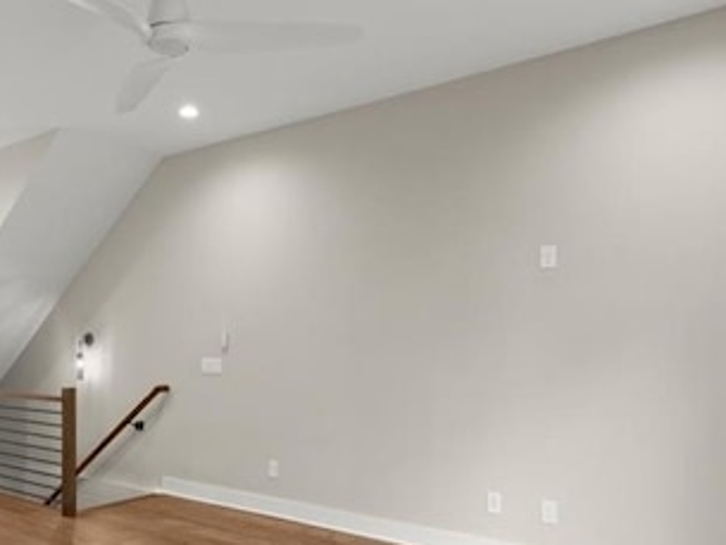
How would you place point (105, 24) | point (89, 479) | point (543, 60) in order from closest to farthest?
point (105, 24)
point (543, 60)
point (89, 479)

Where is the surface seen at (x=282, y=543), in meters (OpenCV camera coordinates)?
(-0.54, 1.81, 4.36)

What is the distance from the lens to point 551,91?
430 centimetres

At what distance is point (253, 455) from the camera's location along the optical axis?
521cm

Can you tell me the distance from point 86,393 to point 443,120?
4174mm

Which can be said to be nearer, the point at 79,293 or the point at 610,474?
the point at 610,474

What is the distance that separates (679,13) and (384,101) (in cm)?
177

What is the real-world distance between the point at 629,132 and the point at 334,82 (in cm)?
174

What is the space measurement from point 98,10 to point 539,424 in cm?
314

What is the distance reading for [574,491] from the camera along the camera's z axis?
3947 millimetres

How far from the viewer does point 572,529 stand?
12.9ft

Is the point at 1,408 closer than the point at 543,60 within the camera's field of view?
No

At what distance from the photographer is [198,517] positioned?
16.1 feet

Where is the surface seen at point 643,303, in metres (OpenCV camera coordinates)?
(1.44, 0.19, 3.88)

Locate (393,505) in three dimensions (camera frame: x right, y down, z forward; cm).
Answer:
(19, 158, 455)

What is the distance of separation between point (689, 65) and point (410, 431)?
2.53 metres

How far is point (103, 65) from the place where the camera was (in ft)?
13.3

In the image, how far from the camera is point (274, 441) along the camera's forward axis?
5.12 m

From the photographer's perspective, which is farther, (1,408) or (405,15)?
(1,408)

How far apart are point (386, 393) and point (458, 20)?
229 cm

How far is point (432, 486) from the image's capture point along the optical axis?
442 centimetres

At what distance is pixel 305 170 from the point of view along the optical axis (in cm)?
524

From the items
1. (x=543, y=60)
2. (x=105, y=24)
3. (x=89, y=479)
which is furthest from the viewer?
(x=89, y=479)
